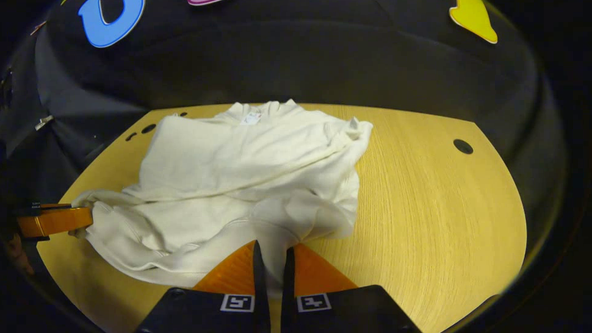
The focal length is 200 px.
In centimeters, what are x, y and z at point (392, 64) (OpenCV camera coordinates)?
(21.7, -24.4, 33.5)

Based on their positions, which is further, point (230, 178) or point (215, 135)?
point (215, 135)

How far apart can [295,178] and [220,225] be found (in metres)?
0.127

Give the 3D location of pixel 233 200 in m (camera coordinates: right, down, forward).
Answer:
(-0.090, 0.058, 0.271)

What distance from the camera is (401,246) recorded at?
209mm

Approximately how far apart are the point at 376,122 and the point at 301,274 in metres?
0.417

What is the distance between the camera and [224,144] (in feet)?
1.179

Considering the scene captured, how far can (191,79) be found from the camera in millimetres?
430

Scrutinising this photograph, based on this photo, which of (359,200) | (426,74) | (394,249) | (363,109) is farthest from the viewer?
(363,109)

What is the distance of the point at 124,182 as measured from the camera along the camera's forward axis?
31.8 cm

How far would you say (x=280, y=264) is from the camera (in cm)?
10.7

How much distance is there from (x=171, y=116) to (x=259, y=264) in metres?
0.415

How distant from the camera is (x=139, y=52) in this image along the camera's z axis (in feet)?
1.010

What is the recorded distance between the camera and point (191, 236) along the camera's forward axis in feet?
0.739

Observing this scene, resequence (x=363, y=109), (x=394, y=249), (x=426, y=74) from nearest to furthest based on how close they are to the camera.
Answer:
1. (x=394, y=249)
2. (x=426, y=74)
3. (x=363, y=109)

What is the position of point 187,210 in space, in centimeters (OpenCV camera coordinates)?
(-16.2, 7.7, 25.7)

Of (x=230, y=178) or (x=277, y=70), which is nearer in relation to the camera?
(x=230, y=178)

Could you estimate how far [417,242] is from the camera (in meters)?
0.209

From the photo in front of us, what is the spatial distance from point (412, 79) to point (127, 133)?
34.14 inches

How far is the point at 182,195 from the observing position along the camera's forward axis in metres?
0.267

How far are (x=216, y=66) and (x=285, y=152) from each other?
1.004 ft

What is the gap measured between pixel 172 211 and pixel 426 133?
1.775ft

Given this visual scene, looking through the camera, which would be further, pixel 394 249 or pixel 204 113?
pixel 204 113
